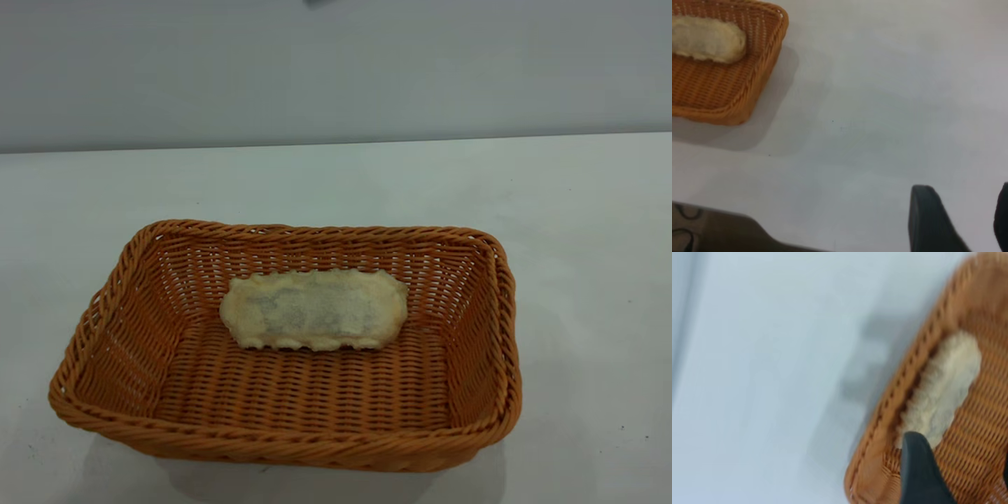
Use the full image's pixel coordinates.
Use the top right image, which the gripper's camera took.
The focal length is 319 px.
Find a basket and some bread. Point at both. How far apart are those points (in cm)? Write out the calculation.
Basket: at (718, 89), depth ≈ 48.9 cm
Bread: at (707, 39), depth ≈ 48.3 cm
Offset across the image ≈ 7.6 cm
Depth offset = 48.9 − 48.3 = 0.6 cm
Distance = √(offset across the image² + depth offset²) = √(7.6² + 0.6²) = 7.6 cm
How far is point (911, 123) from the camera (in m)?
0.472
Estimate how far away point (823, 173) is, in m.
0.435
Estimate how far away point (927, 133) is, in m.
0.463
